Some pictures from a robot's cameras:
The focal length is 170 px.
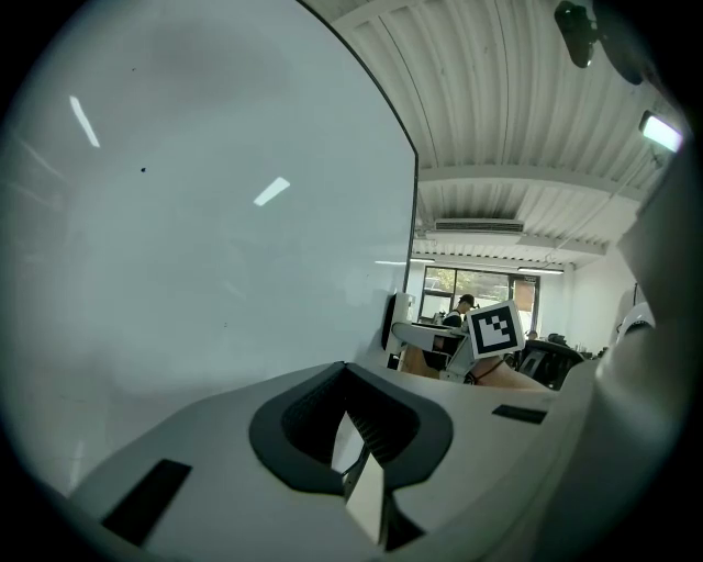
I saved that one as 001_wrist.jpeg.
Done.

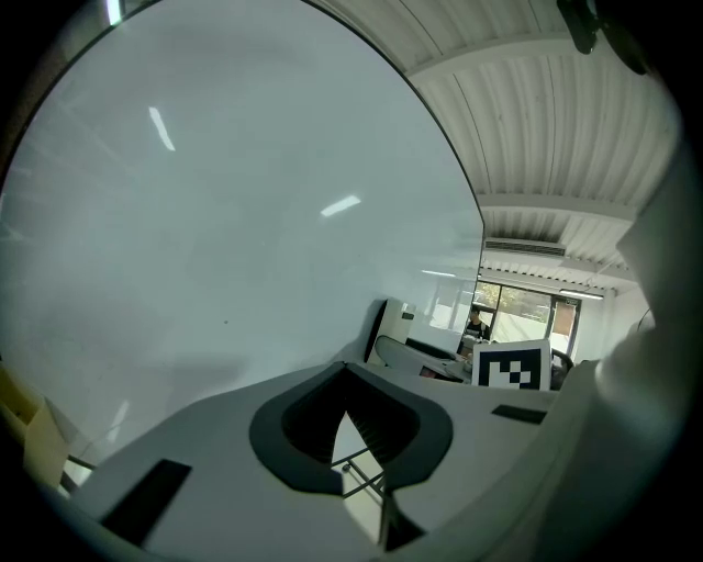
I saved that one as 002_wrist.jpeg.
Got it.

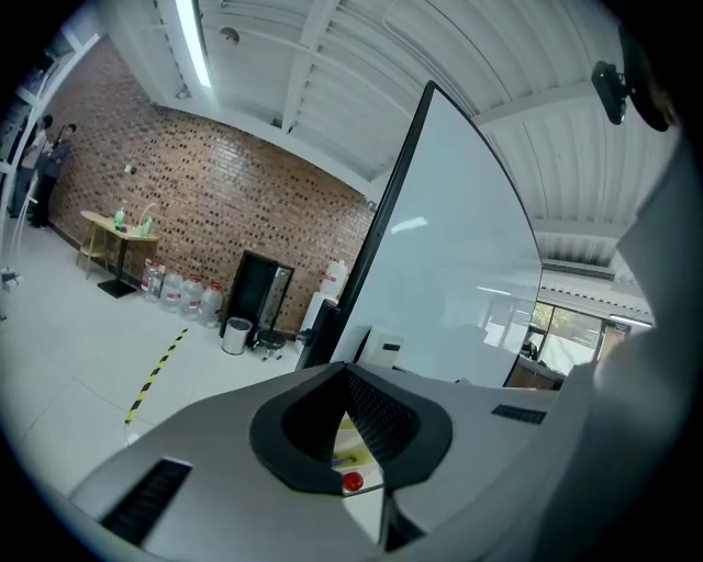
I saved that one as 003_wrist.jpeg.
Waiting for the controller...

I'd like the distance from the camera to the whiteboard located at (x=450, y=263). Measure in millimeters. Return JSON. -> {"result_mm": 312}
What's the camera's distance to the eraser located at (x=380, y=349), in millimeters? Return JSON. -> {"result_mm": 221}
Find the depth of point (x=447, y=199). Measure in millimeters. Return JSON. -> {"result_mm": 288}
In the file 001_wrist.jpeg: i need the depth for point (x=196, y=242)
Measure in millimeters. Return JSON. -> {"result_mm": 88}
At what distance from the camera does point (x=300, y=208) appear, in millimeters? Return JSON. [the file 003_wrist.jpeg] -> {"result_mm": 2131}
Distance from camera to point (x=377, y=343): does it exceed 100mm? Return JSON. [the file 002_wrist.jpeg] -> {"result": true}
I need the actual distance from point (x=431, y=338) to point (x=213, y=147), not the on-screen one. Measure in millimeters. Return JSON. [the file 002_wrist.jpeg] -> {"result_mm": 561}
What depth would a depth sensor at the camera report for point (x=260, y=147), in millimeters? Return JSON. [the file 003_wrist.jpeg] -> {"result_mm": 1779}
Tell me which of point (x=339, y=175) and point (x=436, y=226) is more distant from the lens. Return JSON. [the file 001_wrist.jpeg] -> {"result": "point (x=436, y=226)"}
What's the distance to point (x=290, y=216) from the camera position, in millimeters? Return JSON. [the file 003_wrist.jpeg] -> {"result_mm": 2097}
